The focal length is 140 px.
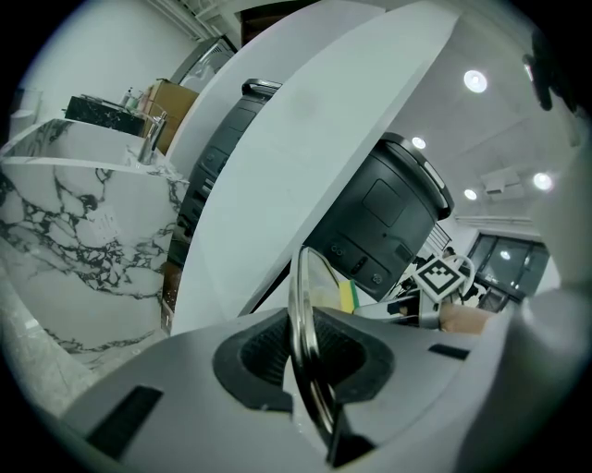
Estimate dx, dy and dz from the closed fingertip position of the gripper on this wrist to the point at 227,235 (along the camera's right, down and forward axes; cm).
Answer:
(-15.5, -5.9, 16.3)

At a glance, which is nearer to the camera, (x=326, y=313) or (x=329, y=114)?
(x=326, y=313)

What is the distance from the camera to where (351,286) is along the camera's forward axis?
262 millimetres

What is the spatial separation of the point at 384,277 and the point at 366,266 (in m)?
0.11

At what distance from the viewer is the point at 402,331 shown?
51 millimetres

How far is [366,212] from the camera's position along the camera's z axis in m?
0.48

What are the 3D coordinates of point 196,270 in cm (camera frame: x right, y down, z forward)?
(-26.3, 8.5, 31.2)

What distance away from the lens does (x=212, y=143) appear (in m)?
0.61

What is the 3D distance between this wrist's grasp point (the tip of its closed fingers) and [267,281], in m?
0.18

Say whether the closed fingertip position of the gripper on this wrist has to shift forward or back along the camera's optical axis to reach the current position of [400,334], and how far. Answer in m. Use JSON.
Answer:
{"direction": "back", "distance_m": 0.062}

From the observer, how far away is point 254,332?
6.3 cm

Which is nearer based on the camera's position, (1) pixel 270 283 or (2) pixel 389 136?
(1) pixel 270 283

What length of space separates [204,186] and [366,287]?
0.93 m

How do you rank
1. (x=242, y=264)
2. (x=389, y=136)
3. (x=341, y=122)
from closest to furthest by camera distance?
(x=341, y=122), (x=242, y=264), (x=389, y=136)

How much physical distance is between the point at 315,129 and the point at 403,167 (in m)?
0.44

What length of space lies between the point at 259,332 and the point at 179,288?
459 mm

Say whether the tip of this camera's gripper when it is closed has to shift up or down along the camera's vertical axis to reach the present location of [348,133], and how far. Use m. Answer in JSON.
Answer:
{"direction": "up", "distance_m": 0.227}

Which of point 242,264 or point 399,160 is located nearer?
point 242,264

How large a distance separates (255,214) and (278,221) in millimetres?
48

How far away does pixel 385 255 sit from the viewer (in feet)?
1.67

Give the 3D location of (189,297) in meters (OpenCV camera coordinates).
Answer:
(-0.324, 0.181, 0.336)

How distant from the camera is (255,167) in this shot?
0.24 meters

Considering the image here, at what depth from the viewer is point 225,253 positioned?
0.28m

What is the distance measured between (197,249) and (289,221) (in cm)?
25.1

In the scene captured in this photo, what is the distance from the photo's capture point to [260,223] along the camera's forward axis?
0.25 metres

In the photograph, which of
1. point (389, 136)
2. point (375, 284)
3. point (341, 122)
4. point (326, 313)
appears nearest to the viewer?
point (326, 313)

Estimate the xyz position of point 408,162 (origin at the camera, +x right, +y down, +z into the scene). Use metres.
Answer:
(0.425, -0.291, 0.415)
